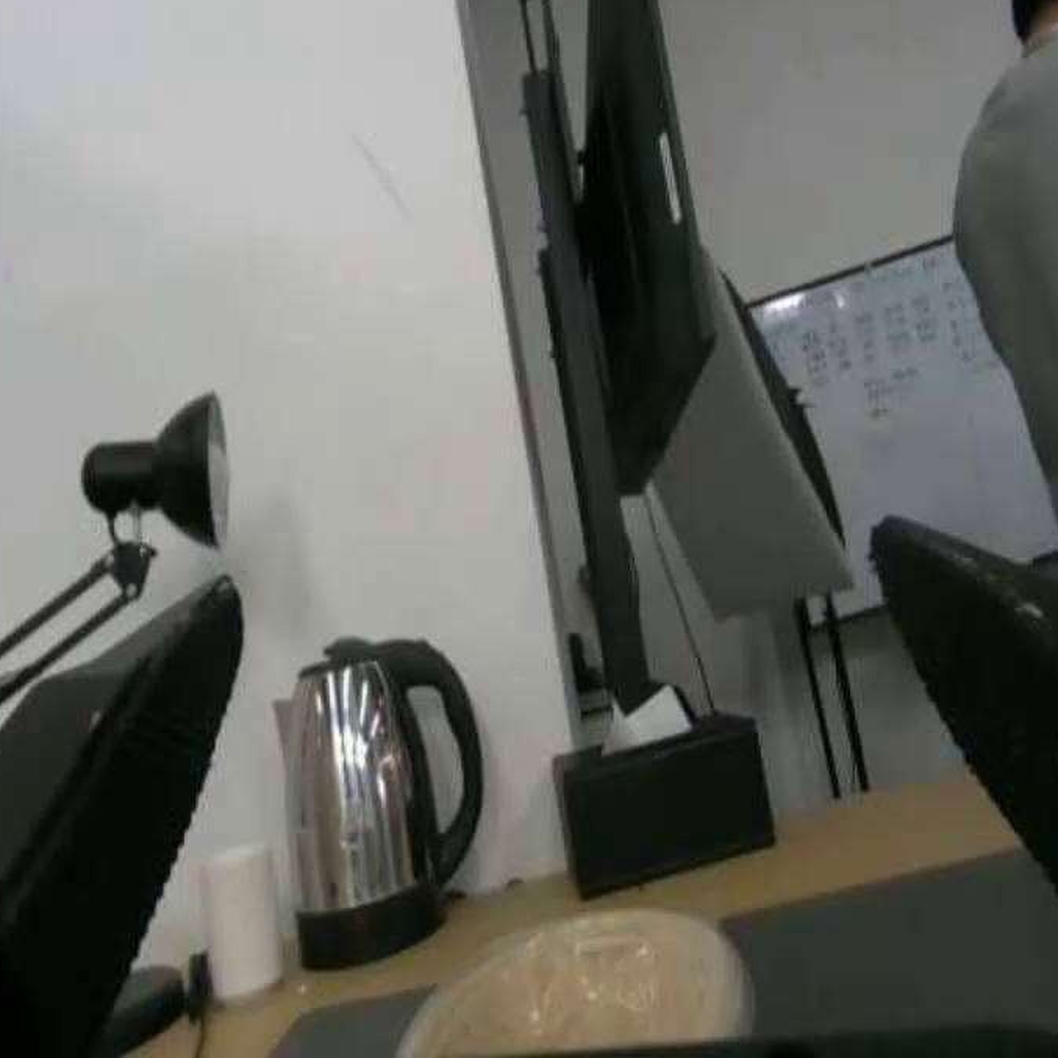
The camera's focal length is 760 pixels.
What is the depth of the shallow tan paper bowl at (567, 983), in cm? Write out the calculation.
Physical span ≈ 15.1 cm
Edges: (435, 993), (744, 970)
Span in pixels = √((744 - 435)² + (993 - 970)²) = 310 px
Depth = focal length · physical span / span in pixels = 760 · 15.1 / 310 = 37.0 cm
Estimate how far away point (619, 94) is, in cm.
92.7
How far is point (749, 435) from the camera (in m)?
1.783
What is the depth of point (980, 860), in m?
0.582
